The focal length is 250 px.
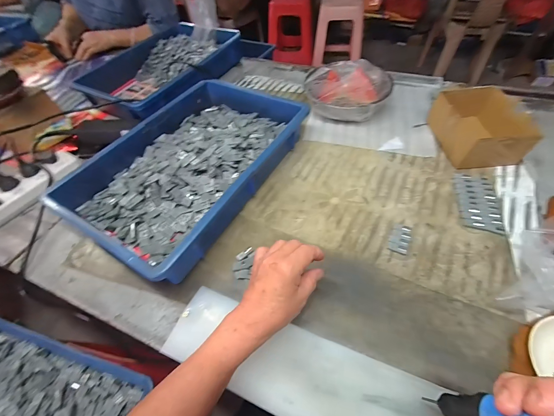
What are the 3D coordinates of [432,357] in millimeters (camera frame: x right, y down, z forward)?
(191, 183, 307)

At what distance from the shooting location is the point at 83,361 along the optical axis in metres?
0.45

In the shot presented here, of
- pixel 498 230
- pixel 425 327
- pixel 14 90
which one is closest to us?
pixel 425 327

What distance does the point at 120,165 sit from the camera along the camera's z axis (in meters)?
0.53

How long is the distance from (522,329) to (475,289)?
0.06 meters

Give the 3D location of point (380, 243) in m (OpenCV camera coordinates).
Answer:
(0.170, 0.058, 0.412)

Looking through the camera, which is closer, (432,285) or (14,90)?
(432,285)

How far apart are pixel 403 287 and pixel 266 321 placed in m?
0.22

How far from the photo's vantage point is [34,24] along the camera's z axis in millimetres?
1113

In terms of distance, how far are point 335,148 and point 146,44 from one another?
753 millimetres

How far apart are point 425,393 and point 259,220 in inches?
12.78

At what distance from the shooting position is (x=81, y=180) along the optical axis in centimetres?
46.0

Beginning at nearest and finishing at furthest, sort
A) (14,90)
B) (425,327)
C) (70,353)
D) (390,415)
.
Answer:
(390,415)
(425,327)
(70,353)
(14,90)

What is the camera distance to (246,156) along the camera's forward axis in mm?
496

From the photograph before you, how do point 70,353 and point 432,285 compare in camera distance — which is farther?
point 70,353

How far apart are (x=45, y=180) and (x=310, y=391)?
644mm

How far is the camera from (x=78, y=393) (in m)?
0.42

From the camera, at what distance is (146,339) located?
0.35 m

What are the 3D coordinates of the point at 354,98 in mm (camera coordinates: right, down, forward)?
(181, -254, 586)

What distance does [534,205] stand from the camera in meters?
0.43

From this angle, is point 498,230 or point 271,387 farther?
point 498,230

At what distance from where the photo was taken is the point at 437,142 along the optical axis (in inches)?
21.35

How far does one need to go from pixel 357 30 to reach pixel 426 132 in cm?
174.6
